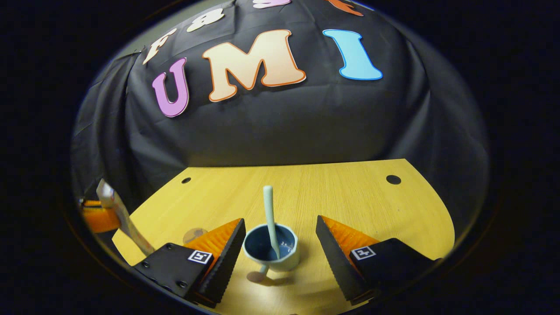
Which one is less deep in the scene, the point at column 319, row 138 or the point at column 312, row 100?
point at column 312, row 100
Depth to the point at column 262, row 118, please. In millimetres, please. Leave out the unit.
472
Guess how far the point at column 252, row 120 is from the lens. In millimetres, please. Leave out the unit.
481
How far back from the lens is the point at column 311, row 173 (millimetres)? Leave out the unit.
461
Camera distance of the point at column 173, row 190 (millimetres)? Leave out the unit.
483
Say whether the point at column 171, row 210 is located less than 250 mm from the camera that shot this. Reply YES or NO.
NO.
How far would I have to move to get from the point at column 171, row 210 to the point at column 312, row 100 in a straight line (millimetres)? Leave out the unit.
649
